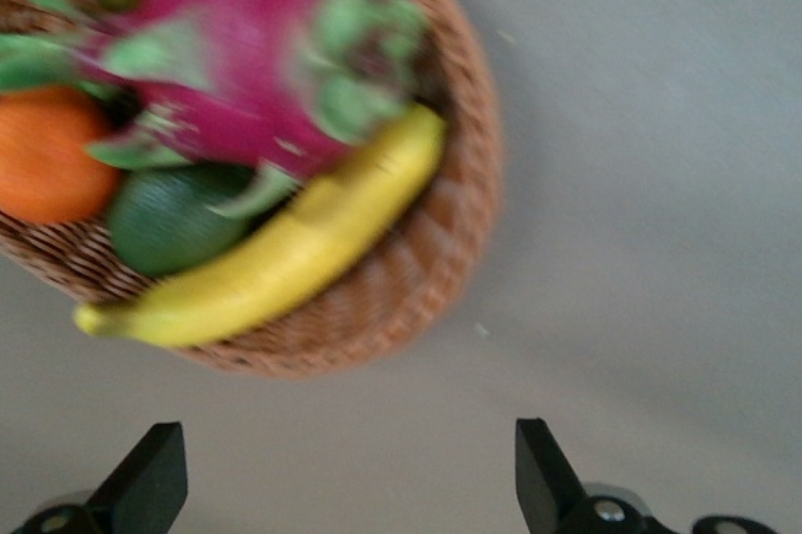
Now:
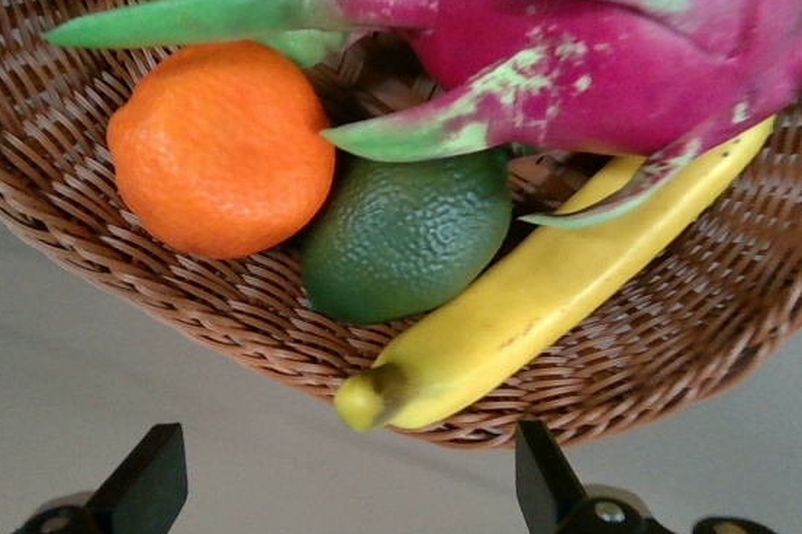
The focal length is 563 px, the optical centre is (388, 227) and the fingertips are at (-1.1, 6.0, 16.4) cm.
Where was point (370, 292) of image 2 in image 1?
[141, 254]
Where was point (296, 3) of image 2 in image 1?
[51, 72]
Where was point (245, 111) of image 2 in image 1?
[40, 133]
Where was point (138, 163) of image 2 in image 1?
out of view
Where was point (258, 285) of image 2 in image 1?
[95, 246]
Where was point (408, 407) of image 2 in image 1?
[138, 327]
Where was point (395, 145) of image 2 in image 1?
[118, 158]
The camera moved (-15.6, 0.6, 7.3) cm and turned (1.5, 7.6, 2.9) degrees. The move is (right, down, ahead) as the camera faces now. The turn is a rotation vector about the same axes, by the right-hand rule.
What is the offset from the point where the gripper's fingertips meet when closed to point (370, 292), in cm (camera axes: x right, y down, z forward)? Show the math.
Match in image 1: (141, 254)
Lens distortion: small
Corrected for the turn = (141, 254) rotated by (-1.5, -7.6, -2.9) degrees = (48, 287)
Shift in x = 48 − 370 = -322 px
Pixels from centre = 48 − 388 = -340 px
Depth = (focal length × move right − pixels from centre × move ahead) / shift = (563 × (-15.6) − (-340) × 7.3) / (-322) = (-8782.8 − (-2482)) / (-322) = -6300.8 / (-322) = 19.6 cm
Right of the camera = (x − centre x) × depth / focal length = (370 − 388) × 19.6 / 563 = -0.6 cm
Down from the camera = (y − centre y) × depth / focal length = (292 − 227) × 19.6 / 563 = 2.3 cm
From the fingertips = (right, down, depth) − fingertips = (-0.6, 2.3, 19.6) − (-1.1, 6.0, 16.4) = (0.5, -3.7, 3.2) cm
Between the fingers? no
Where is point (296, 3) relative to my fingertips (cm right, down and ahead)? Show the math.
Match in image 1: (51, 72)
Lens distortion: small
Corrected for the turn = (51, 72) rotated by (-1.5, -7.6, -2.9) degrees = (-65, 94)
Shift in x = -65 − 296 = -361 px
Pixels from centre = -65 − 388 = -453 px
Depth = (focal length × move right − pixels from centre × move ahead) / shift = (563 × (-15.6) − (-453) × 7.3) / (-361) = (-8782.8 − (-3306.9)) / (-361) = -5475.9 / (-361) = 15.2 cm
Right of the camera = (x − centre x) × depth / focal length = (296 − 388) × 15.2 / 563 = -2.5 cm
Down from the camera = (y − centre y) × depth / focal length = (3 − 227) × 15.2 / 563 = -6.0 cm
From the fingertips = (right, down, depth) − fingertips = (-2.5, -6.0, 15.2) − (-1.1, 6.0, 16.4) = (-1.4, -12.0, -1.2) cm
Between the fingers? no
